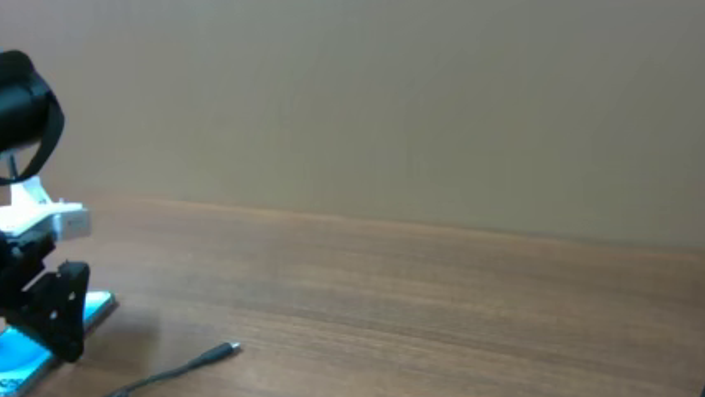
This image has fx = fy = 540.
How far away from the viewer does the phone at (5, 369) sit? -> Approximately 423 millimetres.
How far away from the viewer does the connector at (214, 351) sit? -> Approximately 431 millimetres.
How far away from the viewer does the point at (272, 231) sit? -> Approximately 669 millimetres.
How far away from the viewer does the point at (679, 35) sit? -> Approximately 500 millimetres.
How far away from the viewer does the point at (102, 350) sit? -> Approximately 454 millimetres.
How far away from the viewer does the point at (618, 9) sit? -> Approximately 512 millimetres.
